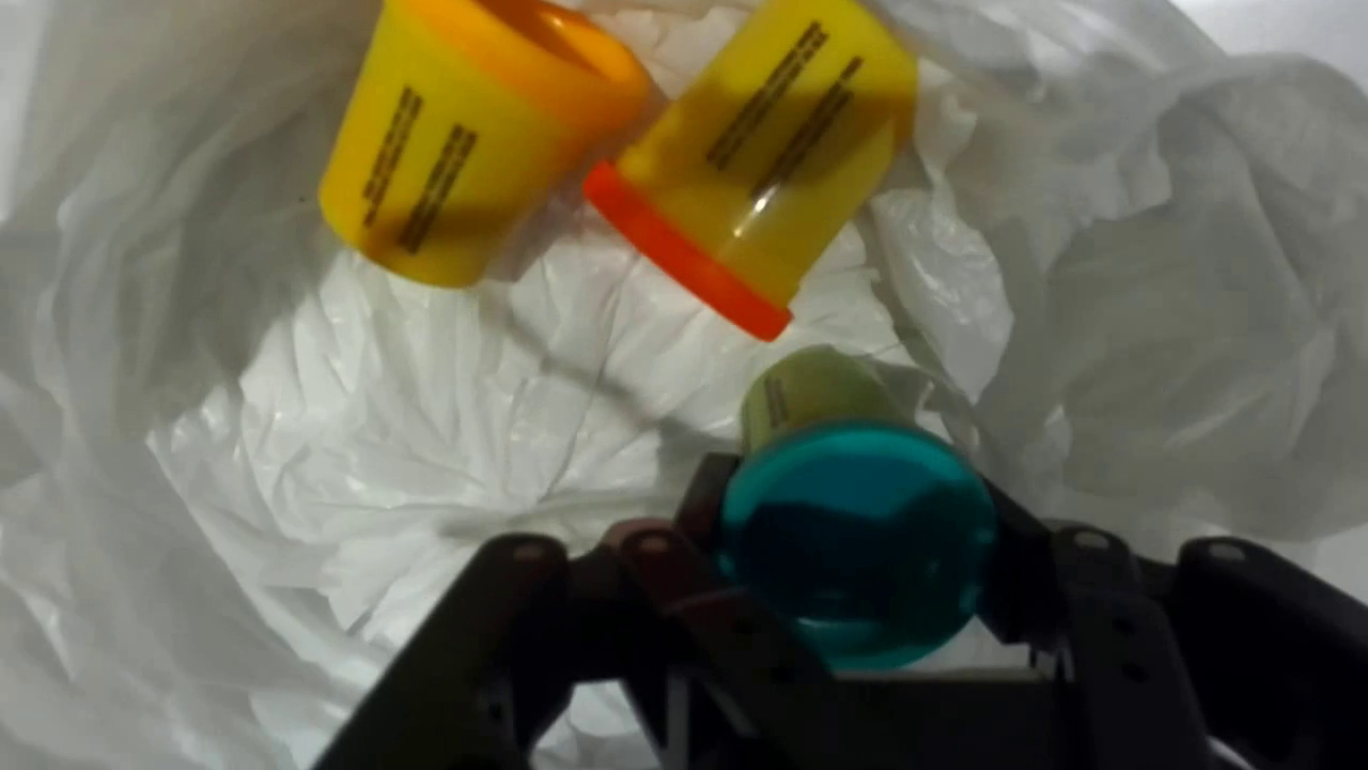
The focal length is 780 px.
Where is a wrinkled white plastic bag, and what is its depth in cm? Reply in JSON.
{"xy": [292, 420], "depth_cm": 20.8}
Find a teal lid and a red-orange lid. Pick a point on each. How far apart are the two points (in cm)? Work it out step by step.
Teal lid: at (857, 504), depth: about 13.5 cm
Red-orange lid: at (624, 206), depth: about 14.1 cm
Offset in the image plane: about 6.7 cm
Depth offset = 14.1 - 13.5 = 0.6 cm
Straight-line distance = sqrt(offset in the image plane^2 + depth offset^2) = sqrt(6.7^2 + 0.6^2) = 6.7 cm
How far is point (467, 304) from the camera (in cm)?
19.4
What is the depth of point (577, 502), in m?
0.215
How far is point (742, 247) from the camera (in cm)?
14.1
